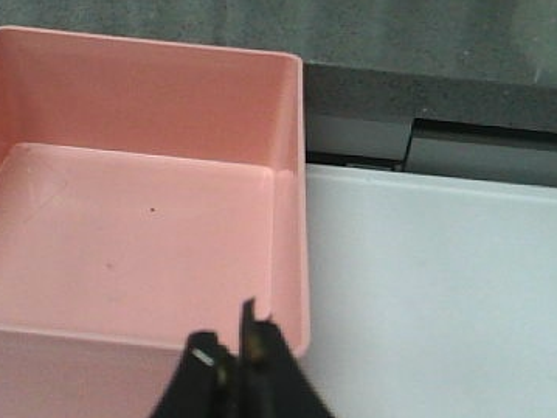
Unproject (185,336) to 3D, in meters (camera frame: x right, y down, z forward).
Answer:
(-0.057, 0.078, 0.467)

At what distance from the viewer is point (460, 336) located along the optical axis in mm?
501

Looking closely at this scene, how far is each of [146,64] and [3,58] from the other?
4.32 inches

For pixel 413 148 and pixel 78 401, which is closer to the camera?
pixel 78 401

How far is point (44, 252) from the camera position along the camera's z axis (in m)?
0.510

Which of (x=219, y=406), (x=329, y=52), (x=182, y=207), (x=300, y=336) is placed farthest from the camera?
(x=329, y=52)

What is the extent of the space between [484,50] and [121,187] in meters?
0.324

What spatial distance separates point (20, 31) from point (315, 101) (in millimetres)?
237

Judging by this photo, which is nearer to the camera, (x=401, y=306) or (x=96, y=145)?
(x=401, y=306)

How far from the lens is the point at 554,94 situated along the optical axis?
60.7 centimetres

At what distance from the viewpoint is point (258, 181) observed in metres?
0.613

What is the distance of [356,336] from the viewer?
0.489 m

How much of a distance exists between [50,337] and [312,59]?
0.352 meters

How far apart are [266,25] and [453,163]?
198 mm

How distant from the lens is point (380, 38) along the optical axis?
0.654 m

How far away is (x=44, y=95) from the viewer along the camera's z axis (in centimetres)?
59.3

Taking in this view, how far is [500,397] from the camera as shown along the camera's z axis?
0.464m

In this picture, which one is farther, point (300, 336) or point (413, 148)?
point (413, 148)

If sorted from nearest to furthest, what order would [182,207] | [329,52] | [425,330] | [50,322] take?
[50,322] < [425,330] < [182,207] < [329,52]

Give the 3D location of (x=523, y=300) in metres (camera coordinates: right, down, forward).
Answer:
(0.165, 0.061, 0.537)

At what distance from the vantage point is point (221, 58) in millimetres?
575

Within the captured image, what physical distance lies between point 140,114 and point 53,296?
0.602ft

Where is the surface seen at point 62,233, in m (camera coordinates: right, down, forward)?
(-0.152, 0.018, 0.530)
